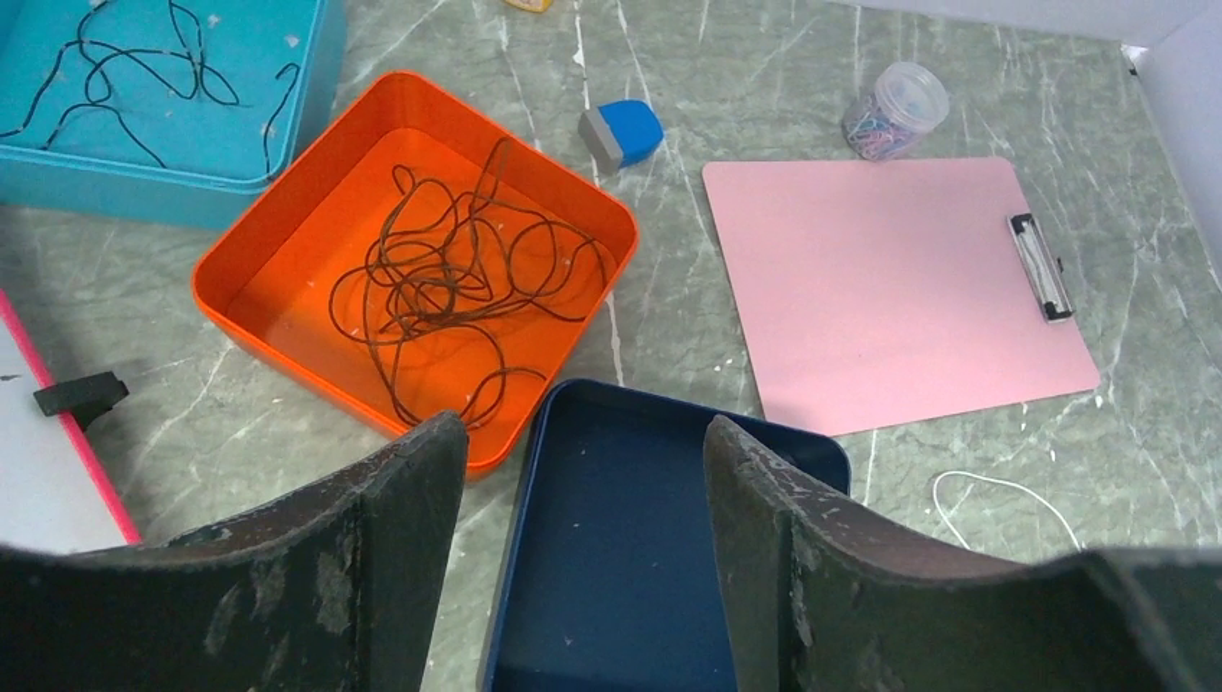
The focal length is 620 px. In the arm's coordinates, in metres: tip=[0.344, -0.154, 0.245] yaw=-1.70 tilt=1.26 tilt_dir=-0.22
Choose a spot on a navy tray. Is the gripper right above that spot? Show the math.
Navy tray: at (608, 620)
Where the gripper would land: (496, 515)
Error right in the image ~ 0.068 m
Error up in the image ~ -0.057 m
Image right, in the arm's axes = (cos(yaw), sin(yaw)) = (cos(-1.70), sin(-1.70)) = (-0.129, -0.992)
Image up, in the arm's axes = (-sin(yaw), cos(yaw)) = (0.992, -0.129)
Move = error right * image right + error up * image up = 0.068 * (-0.129, -0.992) + (-0.057) * (0.992, -0.129) = (-0.065, -0.060) m
Goal = tip + move = (0.344, -0.154) + (-0.065, -0.060) = (0.279, -0.214) m
Length of the move = sqrt((-0.065)**2 + (-0.060)**2) = 0.088 m
Lined up (within 0.02 m)? 0.088 >= 0.02, so no
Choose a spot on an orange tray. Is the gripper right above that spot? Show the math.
Orange tray: at (268, 270)
Where the gripper would land: (496, 515)
Error right in the image ~ -0.146 m
Error up in the image ~ 0.136 m
Image right, in the arm's axes = (cos(yaw), sin(yaw)) = (cos(-1.70), sin(-1.70)) = (-0.129, -0.992)
Image up, in the arm's axes = (-sin(yaw), cos(yaw)) = (0.992, -0.129)
Move = error right * image right + error up * image up = -0.146 * (-0.129, -0.992) + 0.136 * (0.992, -0.129) = (0.154, 0.127) m
Goal = tip + move = (0.344, -0.154) + (0.154, 0.127) = (0.498, -0.027) m
Length of the move = sqrt(0.154**2 + 0.127**2) = 0.200 m
Lined up (within 0.02 m)? 0.200 >= 0.02, so no
